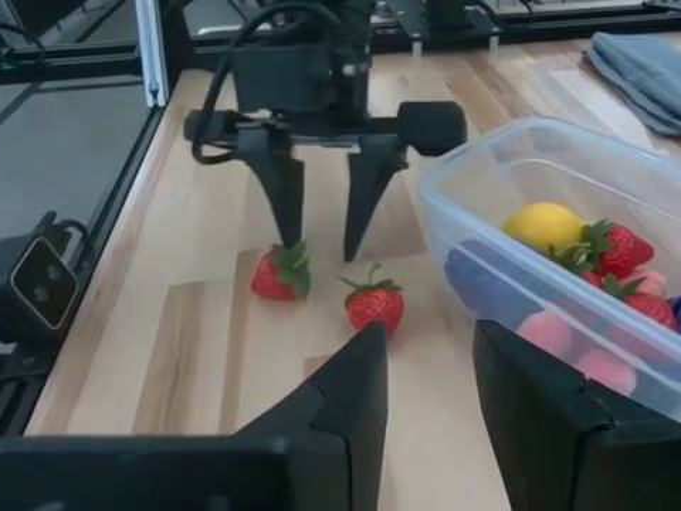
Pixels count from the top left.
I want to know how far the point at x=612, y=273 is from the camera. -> About 24.7 centimetres.
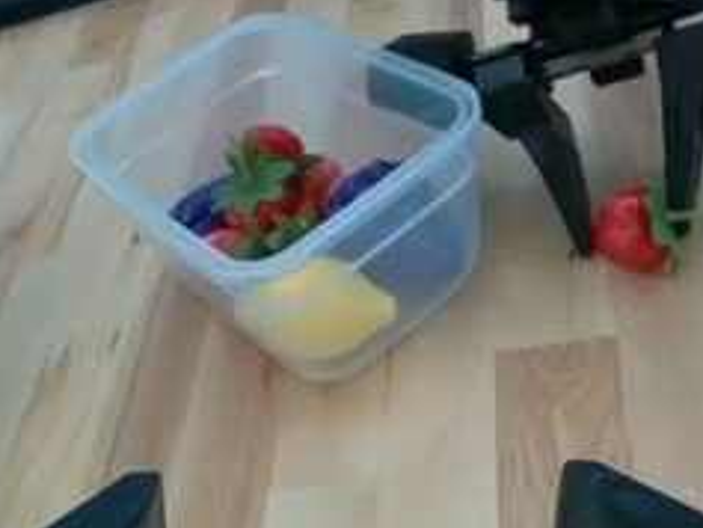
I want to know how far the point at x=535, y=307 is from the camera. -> About 39.7 centimetres.
